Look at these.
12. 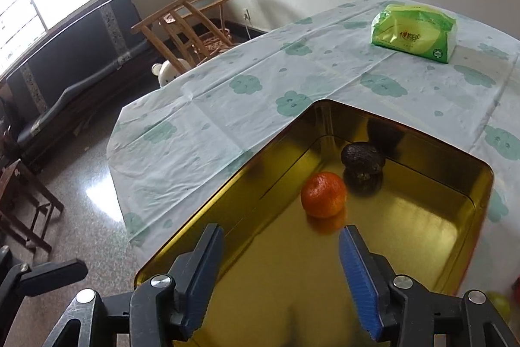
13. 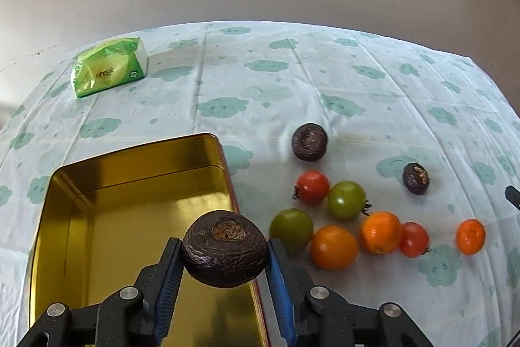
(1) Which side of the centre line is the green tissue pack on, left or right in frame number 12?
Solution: right
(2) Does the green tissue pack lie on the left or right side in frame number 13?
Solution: left
